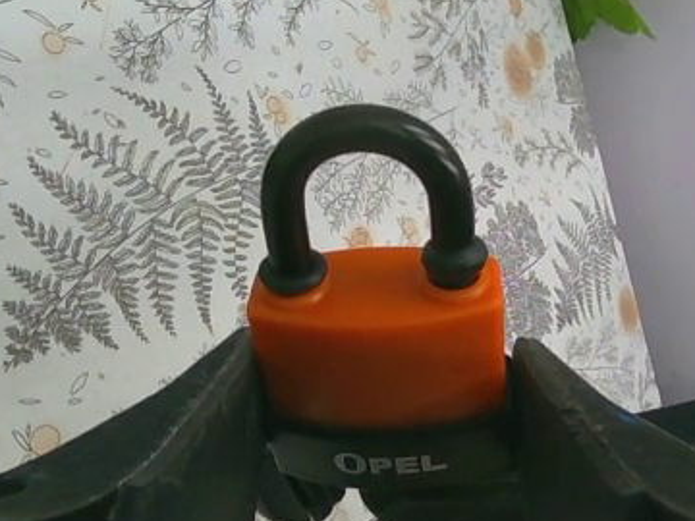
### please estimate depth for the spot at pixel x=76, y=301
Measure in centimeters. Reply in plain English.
The camera is separated from the spot at pixel x=76, y=301 by 27.1 centimeters.

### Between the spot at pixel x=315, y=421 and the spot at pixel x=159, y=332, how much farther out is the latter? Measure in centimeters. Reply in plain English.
With the spot at pixel x=315, y=421 set to zero depth, the spot at pixel x=159, y=332 sits at 16.4 centimeters.

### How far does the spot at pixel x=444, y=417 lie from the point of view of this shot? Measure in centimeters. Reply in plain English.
From the viewpoint of this photo, the spot at pixel x=444, y=417 is 12.7 centimeters away.

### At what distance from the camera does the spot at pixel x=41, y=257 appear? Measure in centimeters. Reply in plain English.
The distance between the camera and the spot at pixel x=41, y=257 comes out to 26.4 centimeters.

